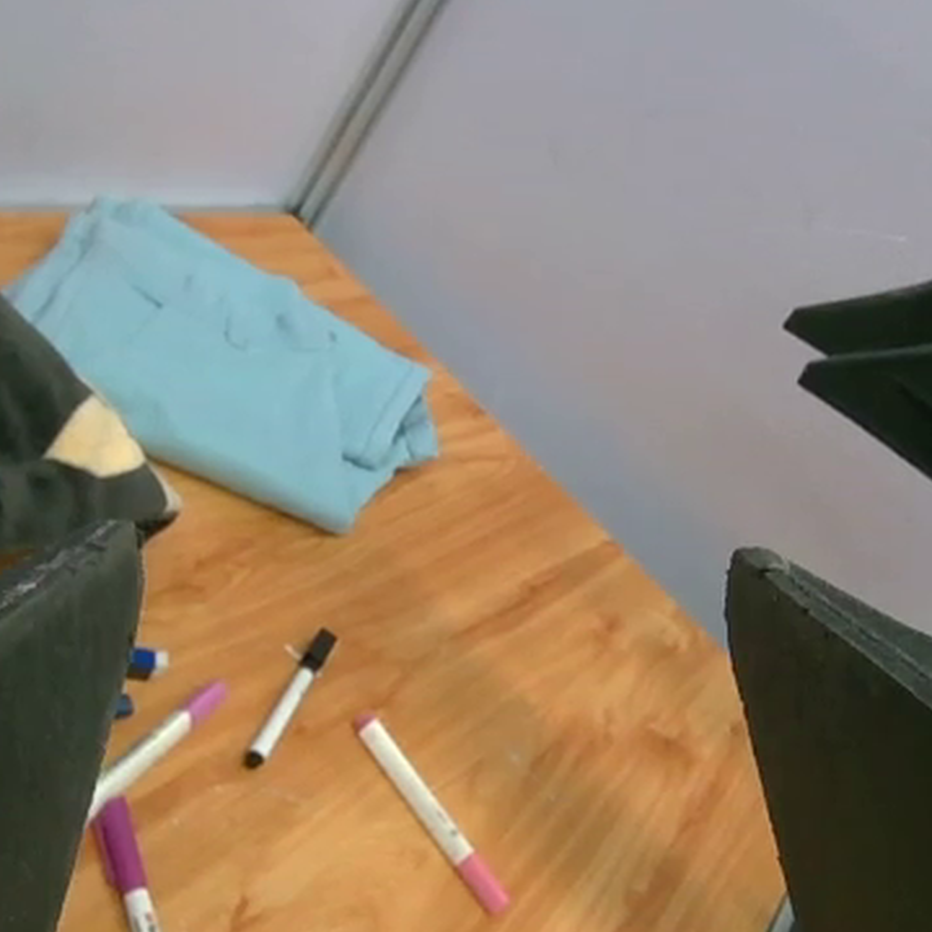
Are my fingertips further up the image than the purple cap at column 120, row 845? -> yes
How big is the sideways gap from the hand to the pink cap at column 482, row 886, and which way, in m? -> right: 0.025 m
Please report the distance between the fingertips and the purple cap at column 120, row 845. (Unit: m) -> 0.344 m
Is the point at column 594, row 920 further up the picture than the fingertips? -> no
